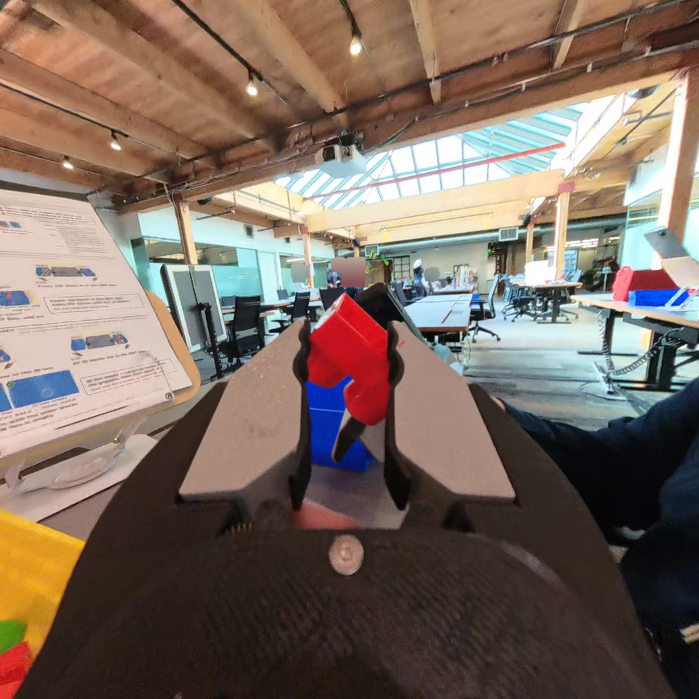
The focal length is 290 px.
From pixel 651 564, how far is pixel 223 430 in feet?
1.244

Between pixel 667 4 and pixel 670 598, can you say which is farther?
pixel 667 4

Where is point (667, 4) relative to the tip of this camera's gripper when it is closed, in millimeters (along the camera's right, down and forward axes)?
(2751, -2970, 2384)

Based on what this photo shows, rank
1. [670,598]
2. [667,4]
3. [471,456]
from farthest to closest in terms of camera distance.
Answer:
1. [667,4]
2. [670,598]
3. [471,456]

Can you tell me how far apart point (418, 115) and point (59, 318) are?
474.8cm

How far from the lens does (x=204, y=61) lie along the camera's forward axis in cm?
313.4

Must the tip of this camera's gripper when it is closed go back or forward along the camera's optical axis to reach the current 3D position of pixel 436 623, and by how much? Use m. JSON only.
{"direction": "back", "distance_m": 0.110}

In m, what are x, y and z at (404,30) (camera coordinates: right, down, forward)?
(0.549, -3.182, 2.921)

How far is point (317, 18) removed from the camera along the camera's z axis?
272.1 cm

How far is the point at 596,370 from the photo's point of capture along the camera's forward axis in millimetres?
2924

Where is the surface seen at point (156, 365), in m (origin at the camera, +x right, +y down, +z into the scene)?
(-0.330, 0.028, 0.502)

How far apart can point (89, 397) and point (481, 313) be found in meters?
4.843

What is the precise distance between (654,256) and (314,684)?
5.120 m

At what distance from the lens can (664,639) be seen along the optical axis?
0.209 m

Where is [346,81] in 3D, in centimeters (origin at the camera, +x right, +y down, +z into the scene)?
(-3.3, -327.2, 357.4)

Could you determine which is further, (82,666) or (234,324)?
(234,324)

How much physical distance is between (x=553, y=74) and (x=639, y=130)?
270.0 centimetres

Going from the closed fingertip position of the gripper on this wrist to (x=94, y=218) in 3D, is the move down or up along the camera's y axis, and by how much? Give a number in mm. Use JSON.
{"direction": "up", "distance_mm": 240}

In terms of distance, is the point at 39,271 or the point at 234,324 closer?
the point at 39,271

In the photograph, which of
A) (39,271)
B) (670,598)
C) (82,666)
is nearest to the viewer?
(82,666)

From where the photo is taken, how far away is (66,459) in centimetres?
52.3

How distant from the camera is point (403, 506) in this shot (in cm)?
8.0

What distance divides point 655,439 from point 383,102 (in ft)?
16.226

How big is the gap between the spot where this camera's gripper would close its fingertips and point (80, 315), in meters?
0.519

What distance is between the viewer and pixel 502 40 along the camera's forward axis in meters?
3.082

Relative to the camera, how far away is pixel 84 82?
10.892ft

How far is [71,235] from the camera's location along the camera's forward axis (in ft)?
1.702
